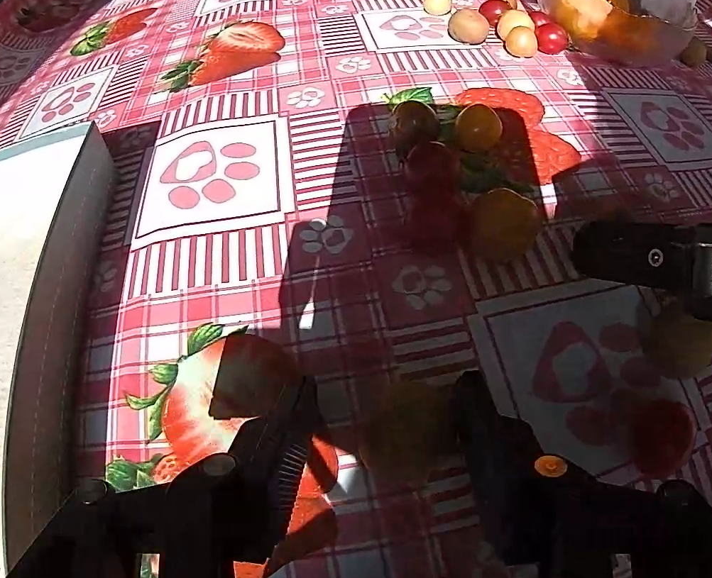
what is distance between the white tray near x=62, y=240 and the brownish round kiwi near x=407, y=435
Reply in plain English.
Measured in 3D, the distance from the white tray near x=62, y=240 to the brownish round kiwi near x=407, y=435 is 13.4 centimeters.
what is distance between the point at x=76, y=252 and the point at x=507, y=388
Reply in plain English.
Measured in 3D, the distance from the point at x=76, y=252 to the point at x=507, y=388 is 15.9 centimeters.
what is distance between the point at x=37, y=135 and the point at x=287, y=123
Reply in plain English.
Measured in 3D, the distance from the point at x=37, y=135 to the point at x=287, y=123 is 18.4 centimeters.
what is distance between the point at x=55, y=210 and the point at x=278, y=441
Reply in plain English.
Measured in 3D, the distance from the point at x=55, y=210 to the point at x=278, y=441 is 11.6 centimeters.
